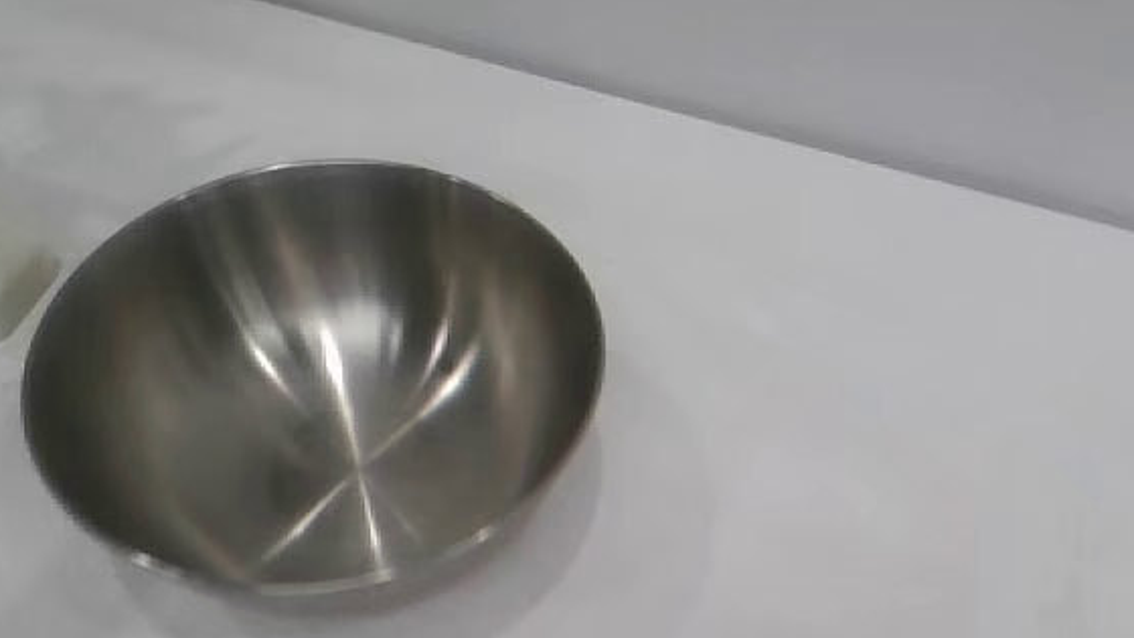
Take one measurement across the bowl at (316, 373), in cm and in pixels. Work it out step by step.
Physical size ≈ 16.3 cm
Edges: (25, 378), (600, 378)
Size in pixels = 600 - 25 = 575 px
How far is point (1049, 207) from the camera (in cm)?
46.1
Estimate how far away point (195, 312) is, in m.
0.351
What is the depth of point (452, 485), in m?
0.351
